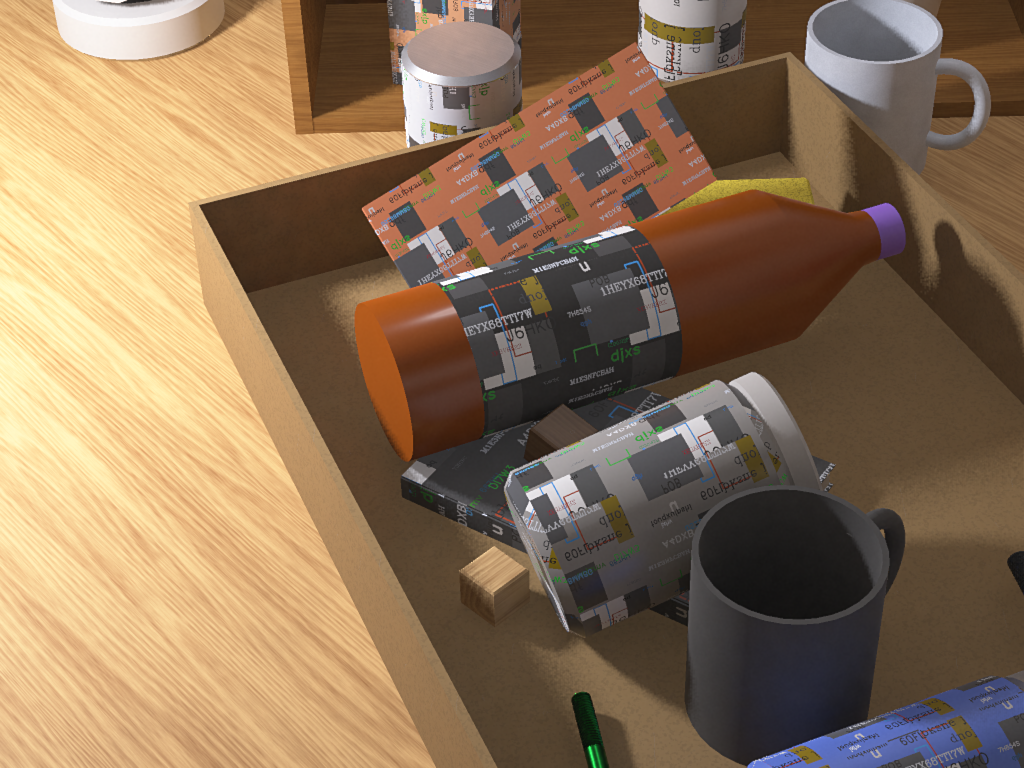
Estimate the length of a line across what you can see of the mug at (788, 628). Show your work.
True size ≈ 8.7 cm
Endpoints: (689, 607), (877, 648)
Apparent size = √((877 - 689)² + (648 - 607)²) = 192 px
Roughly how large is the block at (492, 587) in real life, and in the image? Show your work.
True size ≈ 3.5 cm
Endpoints: (467, 606), (521, 566)
Apparent size = √((521 - 467)² + (606 - 566)²) = 67 px
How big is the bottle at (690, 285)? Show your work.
True size ≈ 31.7 cm
Endpoints: (367, 387), (901, 220)
Apparent size = √((901 - 367)² + (387 - 220)²) = 560 px
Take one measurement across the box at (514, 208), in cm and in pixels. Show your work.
True size ≈ 18.2 cm
Endpoints: (403, 276), (676, 111)
Apparent size = √((676 - 403)² + (276 - 111)²) = 319 px
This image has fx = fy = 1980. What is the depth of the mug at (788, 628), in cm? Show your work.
Depth = focal length · true size / apparent size = 1980 · 8.7 / 192 = 89.7 cm
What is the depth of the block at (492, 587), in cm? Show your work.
Depth = focal length · true size / apparent size = 1980 · 3.5 / 67 = 103.4 cm
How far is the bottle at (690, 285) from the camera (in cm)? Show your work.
Depth = focal length · true size / apparent size = 1980 · 31.7 / 560 = 112.1 cm
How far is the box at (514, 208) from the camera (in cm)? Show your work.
Depth = focal length · true size / apparent size = 1980 · 18.2 / 319 = 113.0 cm
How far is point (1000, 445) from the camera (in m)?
1.090
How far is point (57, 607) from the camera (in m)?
1.017
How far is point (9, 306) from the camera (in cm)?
121.1
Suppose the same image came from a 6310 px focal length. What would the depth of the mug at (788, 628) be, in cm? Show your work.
Depth = focal length · true size / apparent size = 6310 · 8.7 / 192 = 285.9 cm
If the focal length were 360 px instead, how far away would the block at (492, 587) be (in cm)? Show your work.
Depth = focal length · true size / apparent size = 360 · 3.5 / 67 = 18.8 cm
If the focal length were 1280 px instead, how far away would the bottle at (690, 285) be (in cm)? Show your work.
Depth = focal length · true size / apparent size = 1280 · 31.7 / 560 = 72.5 cm
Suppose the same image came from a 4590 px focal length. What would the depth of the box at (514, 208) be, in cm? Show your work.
Depth = focal length · true size / apparent size = 4590 · 18.2 / 319 = 261.9 cm
